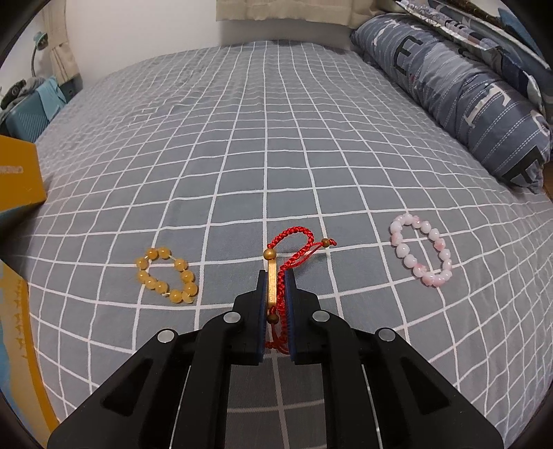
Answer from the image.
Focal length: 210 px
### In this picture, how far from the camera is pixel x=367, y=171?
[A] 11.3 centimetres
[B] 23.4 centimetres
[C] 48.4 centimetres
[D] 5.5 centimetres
B

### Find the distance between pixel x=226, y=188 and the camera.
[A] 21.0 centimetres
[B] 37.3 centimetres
A

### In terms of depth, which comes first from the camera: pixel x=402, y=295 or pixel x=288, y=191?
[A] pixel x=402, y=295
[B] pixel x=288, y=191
A

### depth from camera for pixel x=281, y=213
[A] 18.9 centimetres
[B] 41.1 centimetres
A

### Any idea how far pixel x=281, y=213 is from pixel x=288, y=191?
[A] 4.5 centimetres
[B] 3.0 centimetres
B

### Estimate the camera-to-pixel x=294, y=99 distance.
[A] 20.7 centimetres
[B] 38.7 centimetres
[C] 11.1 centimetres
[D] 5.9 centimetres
B

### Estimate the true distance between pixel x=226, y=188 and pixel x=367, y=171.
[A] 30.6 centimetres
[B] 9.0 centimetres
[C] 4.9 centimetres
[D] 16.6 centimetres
D

